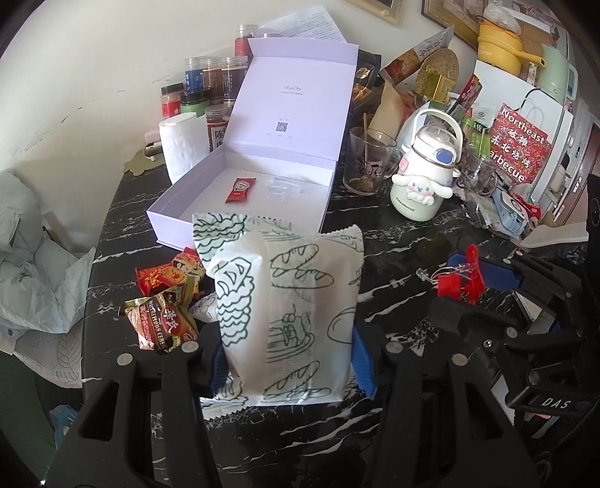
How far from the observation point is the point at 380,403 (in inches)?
6.97

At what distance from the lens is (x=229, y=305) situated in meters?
0.080

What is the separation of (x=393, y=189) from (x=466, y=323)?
339 mm

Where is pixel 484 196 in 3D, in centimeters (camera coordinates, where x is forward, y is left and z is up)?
(42.2, -48.1, 11.1)

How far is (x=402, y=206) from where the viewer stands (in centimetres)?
36.1

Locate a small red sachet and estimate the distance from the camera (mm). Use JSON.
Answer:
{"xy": [240, 189], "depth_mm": 381}

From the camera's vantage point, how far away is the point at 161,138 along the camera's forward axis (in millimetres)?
326

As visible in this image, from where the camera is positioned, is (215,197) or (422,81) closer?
(215,197)

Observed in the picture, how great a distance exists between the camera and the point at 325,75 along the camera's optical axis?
1.200 ft

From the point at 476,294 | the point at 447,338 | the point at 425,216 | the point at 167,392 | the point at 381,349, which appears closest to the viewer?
the point at 167,392

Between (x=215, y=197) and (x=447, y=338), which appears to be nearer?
(x=447, y=338)

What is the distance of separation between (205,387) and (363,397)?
191mm

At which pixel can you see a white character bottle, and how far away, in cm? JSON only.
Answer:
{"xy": [423, 176], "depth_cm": 30.1}

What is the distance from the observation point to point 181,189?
1.058 ft

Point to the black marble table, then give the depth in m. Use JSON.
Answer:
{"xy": [394, 240], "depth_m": 0.338}

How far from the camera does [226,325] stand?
0.261 ft

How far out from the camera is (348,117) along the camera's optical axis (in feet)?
1.339

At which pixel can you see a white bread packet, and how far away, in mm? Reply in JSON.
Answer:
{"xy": [284, 311], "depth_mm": 80}

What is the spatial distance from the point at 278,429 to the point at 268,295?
0.173 meters

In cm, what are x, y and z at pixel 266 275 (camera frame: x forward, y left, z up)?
(8.0, 0.9, -1.2)

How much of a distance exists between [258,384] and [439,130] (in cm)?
39.1
